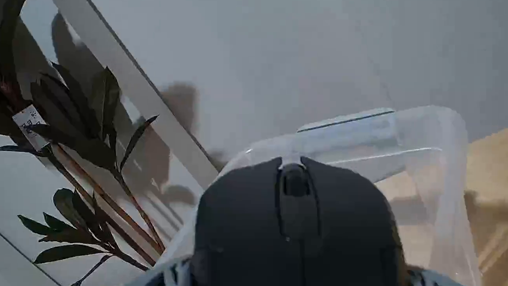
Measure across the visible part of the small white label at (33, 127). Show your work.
Actual size ≈ 12.7 cm
Endpoints: (22, 110), (45, 146)
Size in pixels = √((45 − 22)² + (146 − 110)²) = 43 px
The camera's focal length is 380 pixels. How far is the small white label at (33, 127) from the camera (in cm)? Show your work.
Distance from the camera = focal length × actual size / size in pixels = 380 × 12.7 / 43 = 112.2 cm
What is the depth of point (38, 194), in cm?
172.3
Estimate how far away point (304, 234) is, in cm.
9.5
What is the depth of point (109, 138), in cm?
126.2
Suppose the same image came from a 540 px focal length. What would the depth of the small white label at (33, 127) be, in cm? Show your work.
Distance from the camera = focal length × actual size / size in pixels = 540 × 12.7 / 43 = 159.5 cm
